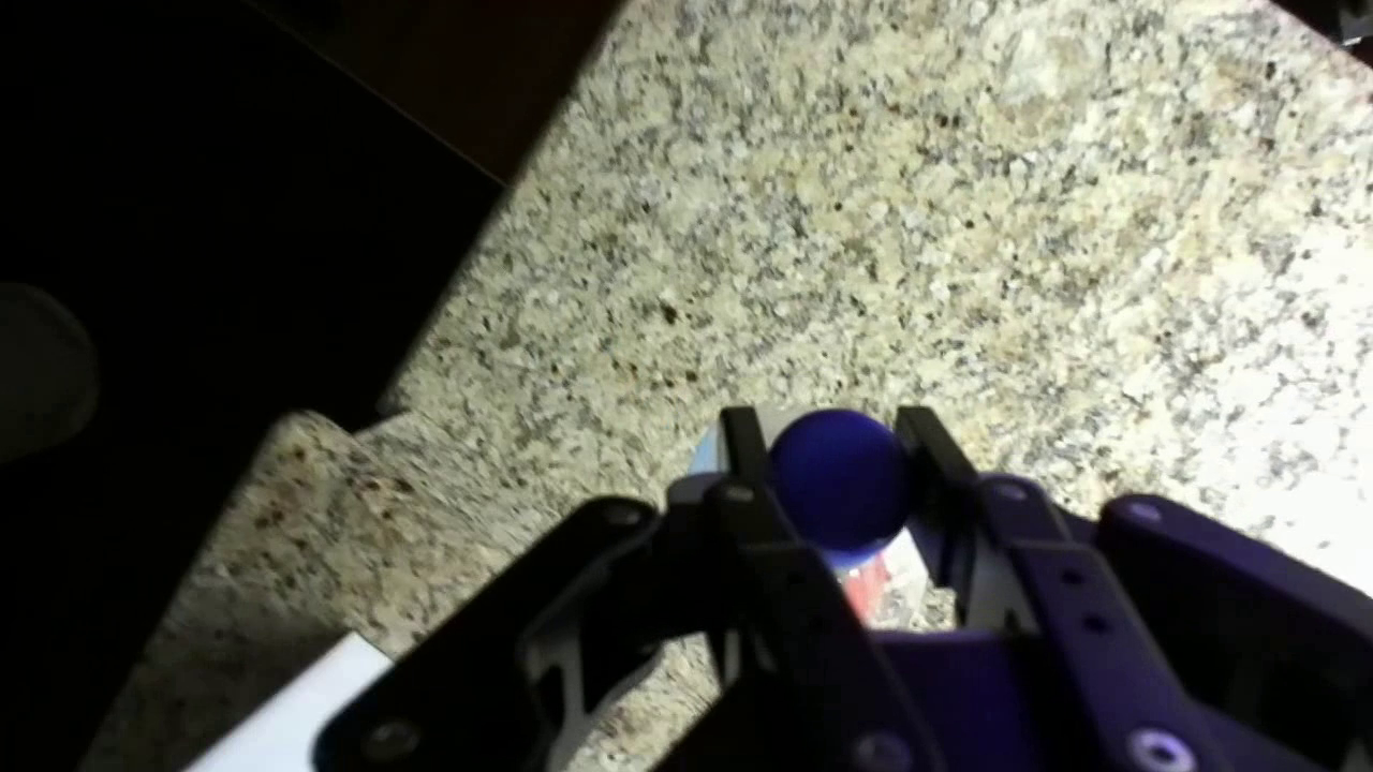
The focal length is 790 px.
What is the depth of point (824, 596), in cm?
9.5
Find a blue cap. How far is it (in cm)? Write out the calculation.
Pixel: (837, 454)
Endpoints: (788, 426), (896, 534)
Size in pixels = √((896 − 788)² + (534 − 426)²) = 153 px
Actual size ≈ 2.9 cm
Distance from the camera = focal length × actual size ÷ size in pixels = 790 × 2.9 ÷ 153 = 15.0 cm
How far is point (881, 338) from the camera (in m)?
0.468
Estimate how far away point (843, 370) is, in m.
0.476
